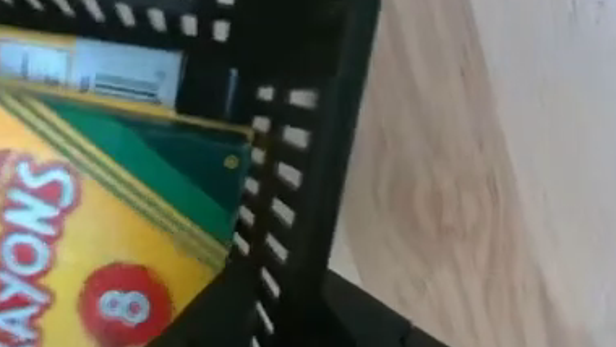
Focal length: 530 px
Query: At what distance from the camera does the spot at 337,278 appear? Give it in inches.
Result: About 3.8 inches
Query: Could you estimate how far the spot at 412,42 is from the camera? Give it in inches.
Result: About 5.4 inches
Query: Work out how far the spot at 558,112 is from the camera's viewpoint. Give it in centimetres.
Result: About 14.6 centimetres
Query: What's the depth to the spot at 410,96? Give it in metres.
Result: About 0.139 metres
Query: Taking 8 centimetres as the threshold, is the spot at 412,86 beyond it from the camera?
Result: Yes
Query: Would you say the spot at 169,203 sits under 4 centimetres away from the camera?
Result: No
